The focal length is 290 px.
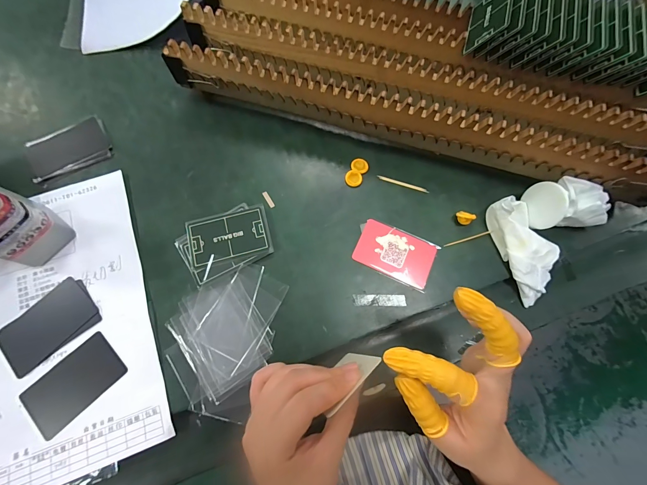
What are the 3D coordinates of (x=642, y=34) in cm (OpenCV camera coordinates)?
(32.4, -21.2, 28.6)

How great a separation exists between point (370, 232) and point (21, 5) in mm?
602

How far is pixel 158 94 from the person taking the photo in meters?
0.392

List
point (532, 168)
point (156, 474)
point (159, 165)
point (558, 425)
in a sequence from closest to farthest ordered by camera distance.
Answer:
point (156, 474)
point (532, 168)
point (159, 165)
point (558, 425)

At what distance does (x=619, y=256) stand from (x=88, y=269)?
2.015ft

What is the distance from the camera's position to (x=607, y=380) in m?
0.996

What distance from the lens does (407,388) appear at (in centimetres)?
20.4

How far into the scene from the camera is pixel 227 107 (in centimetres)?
38.8

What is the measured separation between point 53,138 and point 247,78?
0.829ft

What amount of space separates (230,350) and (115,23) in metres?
0.496

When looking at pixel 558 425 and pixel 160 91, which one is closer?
pixel 160 91

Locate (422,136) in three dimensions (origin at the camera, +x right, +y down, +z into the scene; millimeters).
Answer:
(114, -122, 332)

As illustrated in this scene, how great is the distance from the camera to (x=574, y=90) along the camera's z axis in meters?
0.335

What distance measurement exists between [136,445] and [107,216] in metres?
0.238

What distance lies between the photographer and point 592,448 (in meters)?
0.941

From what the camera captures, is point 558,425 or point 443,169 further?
point 558,425

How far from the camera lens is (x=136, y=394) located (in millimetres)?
292

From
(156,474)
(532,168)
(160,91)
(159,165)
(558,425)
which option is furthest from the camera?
(558,425)

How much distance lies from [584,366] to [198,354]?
1.283m

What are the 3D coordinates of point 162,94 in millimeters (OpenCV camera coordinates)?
(-214, -198, 393)

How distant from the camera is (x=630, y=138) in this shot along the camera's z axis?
12.29 inches

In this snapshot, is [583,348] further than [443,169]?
Yes

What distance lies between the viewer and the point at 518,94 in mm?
310
